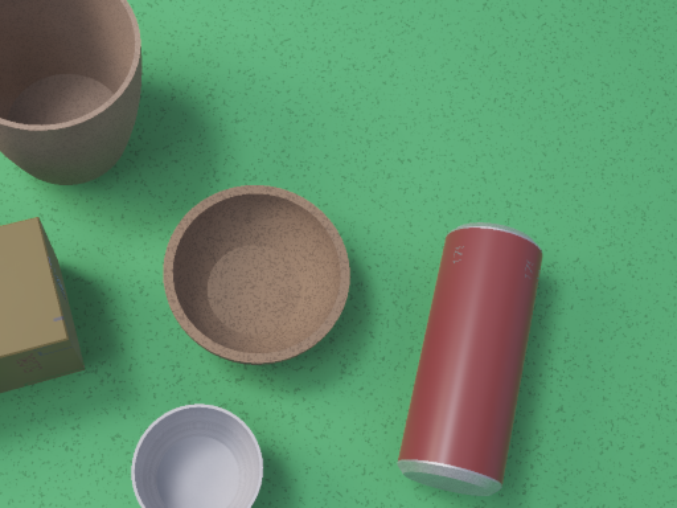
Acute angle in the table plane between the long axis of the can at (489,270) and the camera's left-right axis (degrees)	76 degrees
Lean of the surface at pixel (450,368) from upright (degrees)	57 degrees
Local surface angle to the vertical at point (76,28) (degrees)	8 degrees
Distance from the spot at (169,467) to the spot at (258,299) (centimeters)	9.9 centimeters
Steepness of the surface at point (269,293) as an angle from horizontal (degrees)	0 degrees
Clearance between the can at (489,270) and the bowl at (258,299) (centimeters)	4.6 centimeters
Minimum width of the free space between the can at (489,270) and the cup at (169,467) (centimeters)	6.9 centimeters
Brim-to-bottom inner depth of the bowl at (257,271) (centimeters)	3.2 centimeters
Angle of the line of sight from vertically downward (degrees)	20 degrees
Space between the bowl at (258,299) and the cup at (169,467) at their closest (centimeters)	2.5 centimeters
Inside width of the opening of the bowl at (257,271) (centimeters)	8.5 centimeters
